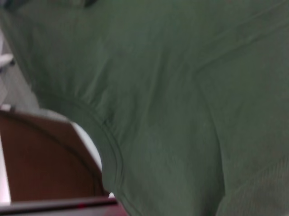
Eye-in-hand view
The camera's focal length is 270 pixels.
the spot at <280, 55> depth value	230 millimetres
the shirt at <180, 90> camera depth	271 millimetres
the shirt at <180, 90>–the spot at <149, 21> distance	94 millimetres
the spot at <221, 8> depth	265 millimetres
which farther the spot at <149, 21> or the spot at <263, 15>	The spot at <149, 21>
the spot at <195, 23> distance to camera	278 millimetres
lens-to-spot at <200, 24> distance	274 millimetres
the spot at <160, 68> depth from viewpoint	287 millimetres
